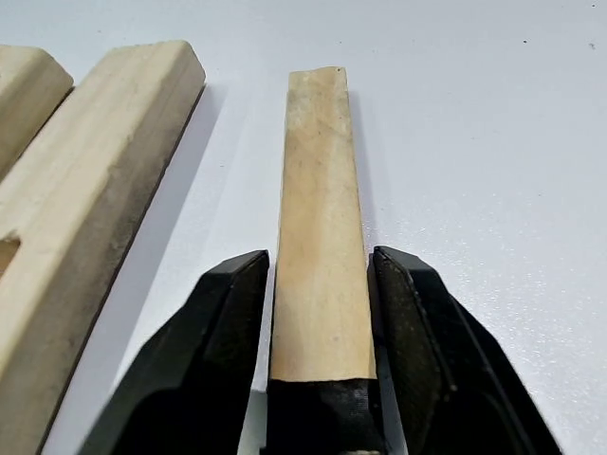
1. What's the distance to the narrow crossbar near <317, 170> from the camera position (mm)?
110 mm
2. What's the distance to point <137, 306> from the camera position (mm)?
107 mm
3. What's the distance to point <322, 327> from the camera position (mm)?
80 mm
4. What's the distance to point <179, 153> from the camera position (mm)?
146 mm
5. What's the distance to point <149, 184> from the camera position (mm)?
133 mm
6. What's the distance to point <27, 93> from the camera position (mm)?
148 mm
